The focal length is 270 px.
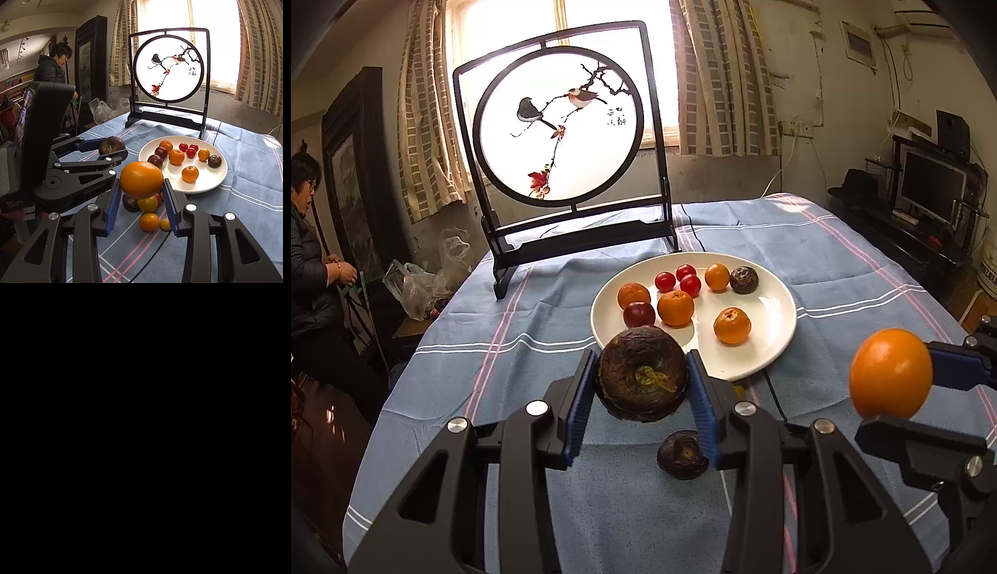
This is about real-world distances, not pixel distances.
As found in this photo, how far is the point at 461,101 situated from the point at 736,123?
2.990 feet

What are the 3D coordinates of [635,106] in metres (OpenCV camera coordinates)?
(-0.008, -0.319, 0.393)

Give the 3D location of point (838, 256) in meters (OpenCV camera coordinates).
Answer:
(0.383, -0.065, 0.420)

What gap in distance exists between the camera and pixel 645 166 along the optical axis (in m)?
1.087

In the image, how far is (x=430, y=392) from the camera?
0.892ft

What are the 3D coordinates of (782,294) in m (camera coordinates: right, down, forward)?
(0.186, 0.005, 0.320)

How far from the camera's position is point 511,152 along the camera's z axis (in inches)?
15.29

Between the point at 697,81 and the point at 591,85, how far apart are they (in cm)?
67.2

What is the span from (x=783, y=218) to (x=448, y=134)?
1370mm

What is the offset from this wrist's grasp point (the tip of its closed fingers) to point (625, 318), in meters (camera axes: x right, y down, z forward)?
(-0.017, -0.002, 0.190)

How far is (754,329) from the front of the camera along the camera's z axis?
309mm

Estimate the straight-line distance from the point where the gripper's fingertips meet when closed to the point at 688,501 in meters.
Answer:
0.145

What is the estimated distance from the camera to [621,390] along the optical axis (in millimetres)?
101

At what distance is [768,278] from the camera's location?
356 millimetres

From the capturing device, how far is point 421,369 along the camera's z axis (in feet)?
1.000

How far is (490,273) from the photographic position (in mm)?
539

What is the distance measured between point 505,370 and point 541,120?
0.397 metres

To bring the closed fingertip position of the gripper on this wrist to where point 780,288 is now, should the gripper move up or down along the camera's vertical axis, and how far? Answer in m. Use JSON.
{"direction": "up", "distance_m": 0.037}

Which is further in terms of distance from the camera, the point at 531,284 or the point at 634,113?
the point at 531,284

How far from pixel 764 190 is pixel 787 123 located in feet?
1.203

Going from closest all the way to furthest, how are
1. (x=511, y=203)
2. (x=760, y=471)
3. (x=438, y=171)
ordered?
(x=760, y=471) < (x=438, y=171) < (x=511, y=203)

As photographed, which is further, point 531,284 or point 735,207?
point 735,207

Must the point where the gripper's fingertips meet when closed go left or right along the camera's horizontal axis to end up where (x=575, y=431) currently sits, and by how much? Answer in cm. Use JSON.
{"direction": "left", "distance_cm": 2.0}

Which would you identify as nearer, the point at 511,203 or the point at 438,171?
the point at 438,171

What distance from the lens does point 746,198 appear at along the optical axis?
1.163 m

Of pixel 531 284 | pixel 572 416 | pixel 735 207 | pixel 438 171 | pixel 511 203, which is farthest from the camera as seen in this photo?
pixel 511 203

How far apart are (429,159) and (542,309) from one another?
1.032m
